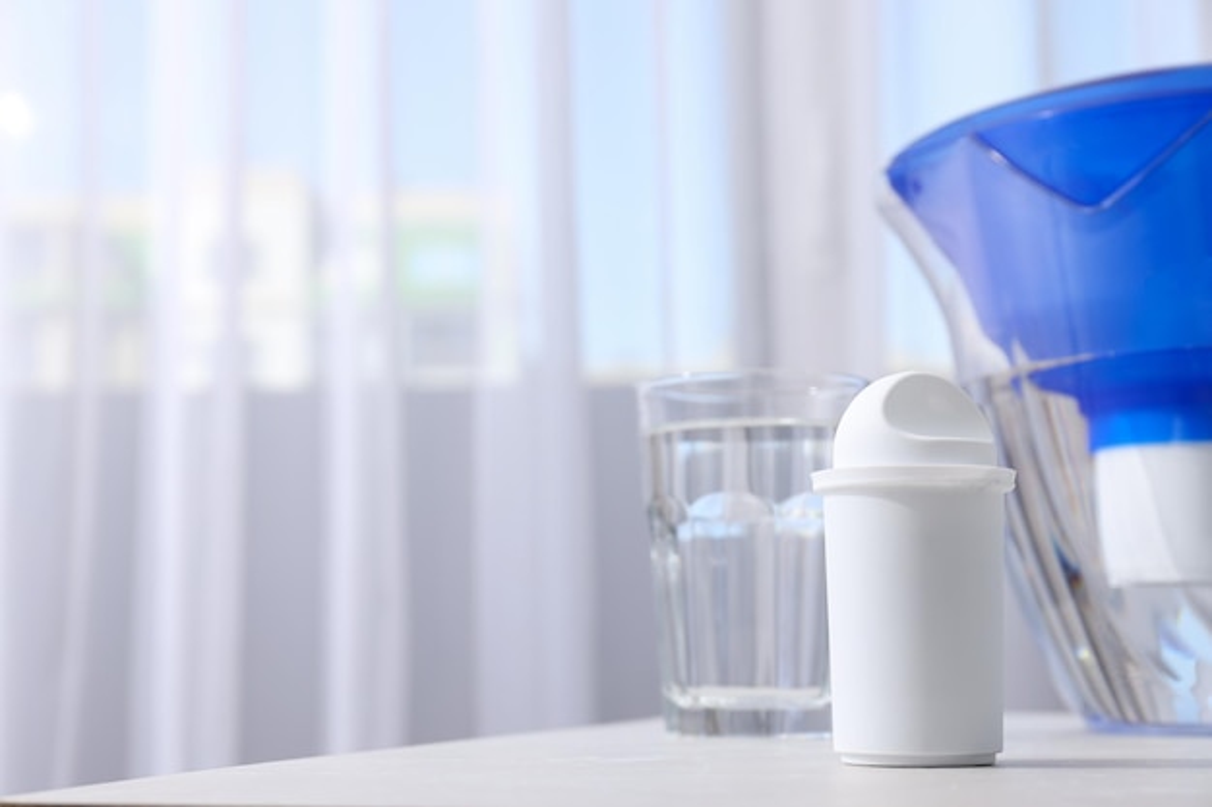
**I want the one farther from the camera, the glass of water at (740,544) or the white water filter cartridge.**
The glass of water

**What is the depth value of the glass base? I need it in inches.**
34.6 in

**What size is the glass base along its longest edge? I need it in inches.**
2.3 in

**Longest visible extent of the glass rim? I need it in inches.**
3.3 in

